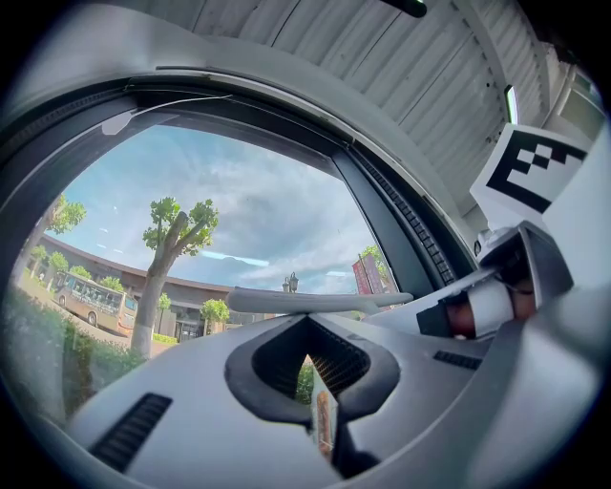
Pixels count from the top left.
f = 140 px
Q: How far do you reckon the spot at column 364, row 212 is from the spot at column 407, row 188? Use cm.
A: 11.1 centimeters.
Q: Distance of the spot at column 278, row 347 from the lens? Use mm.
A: 73 millimeters.
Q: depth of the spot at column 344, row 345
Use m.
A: 0.067 meters.
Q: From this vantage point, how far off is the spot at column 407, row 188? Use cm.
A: 26.5 centimeters.
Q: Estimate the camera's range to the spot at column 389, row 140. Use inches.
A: 41.9 inches.
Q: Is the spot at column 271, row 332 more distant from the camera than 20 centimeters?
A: No.
